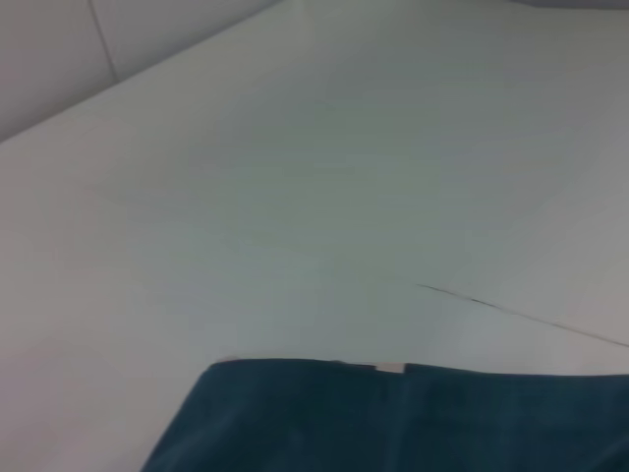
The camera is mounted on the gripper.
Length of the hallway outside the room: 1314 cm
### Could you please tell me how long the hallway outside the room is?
It is 1314 cm long.

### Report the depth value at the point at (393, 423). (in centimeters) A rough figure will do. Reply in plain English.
In this image, the depth of the point at (393, 423) is roughly 30 cm.

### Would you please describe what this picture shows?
It is a slightly blurry close view of a pale, smooth surface marked by a thin dark line, with something dark teal along the bottom edge.

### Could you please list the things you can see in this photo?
A pale, smooth surface with a thin dark line on it, a dark teal item at the bottom, and a light panel with a seam at the upper left.

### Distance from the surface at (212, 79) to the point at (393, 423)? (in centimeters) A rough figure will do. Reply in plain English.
The distance from the point at (393, 423) to the surface at (212, 79) is 59 cm.

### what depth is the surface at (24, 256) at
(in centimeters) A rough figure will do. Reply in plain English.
In this image, the depth of the surface at (24, 256) is roughly 49 cm.

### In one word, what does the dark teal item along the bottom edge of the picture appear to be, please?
Fabric

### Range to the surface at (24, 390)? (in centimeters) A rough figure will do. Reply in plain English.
Looking through the camera, the surface at (24, 390) is about 36 cm away.

